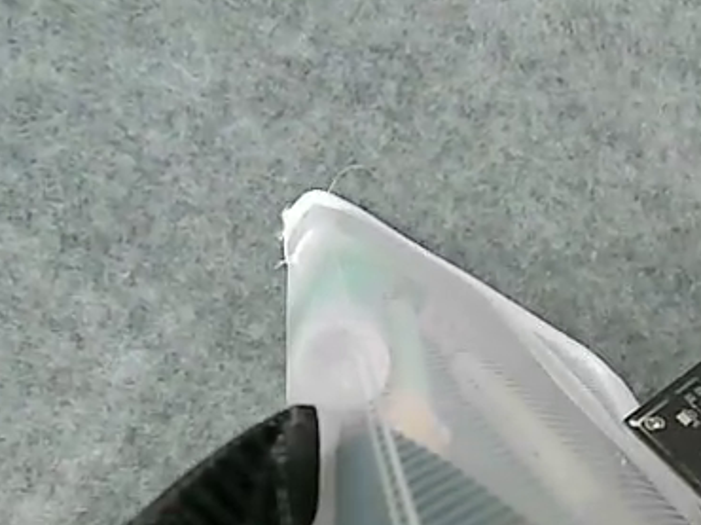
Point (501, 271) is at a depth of 28.5 centimeters.
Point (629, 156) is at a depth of 29.4 centimeters.
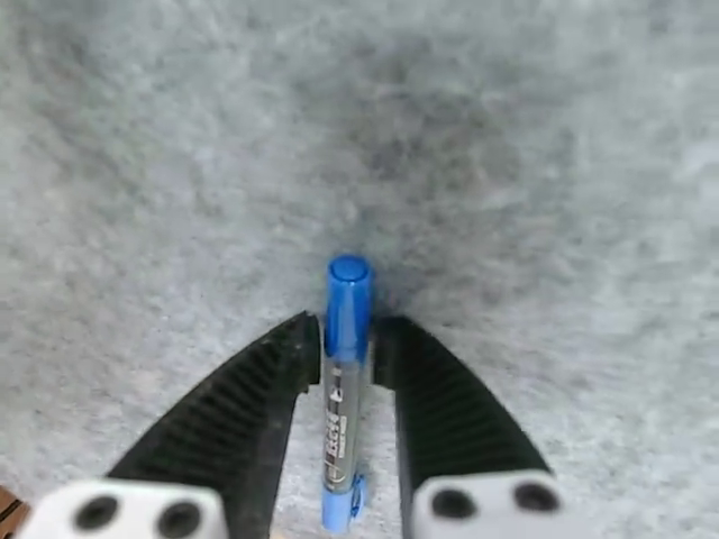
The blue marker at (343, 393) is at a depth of 12.7 centimeters.
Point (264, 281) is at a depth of 11.5 centimeters.
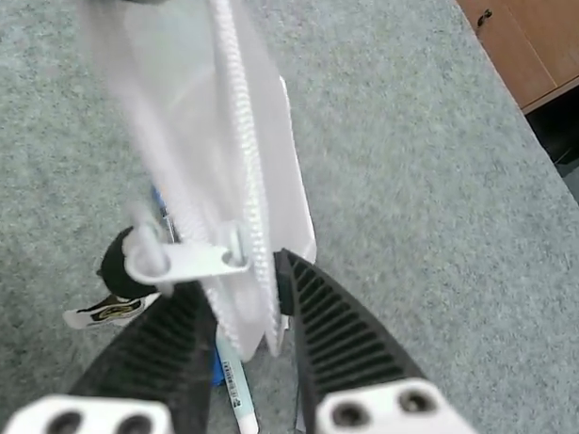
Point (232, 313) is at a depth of 11.3 centimeters.
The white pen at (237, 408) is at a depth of 25.9 centimeters.
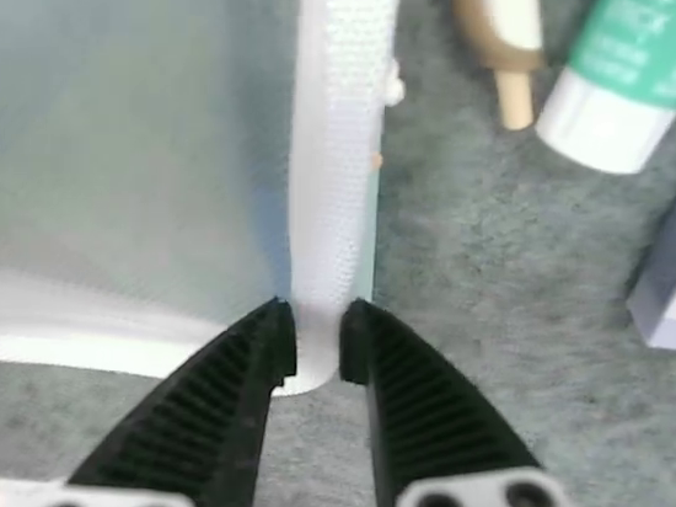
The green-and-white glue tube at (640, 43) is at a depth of 9.0 centimeters.
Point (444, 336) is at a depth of 14.4 centimeters.
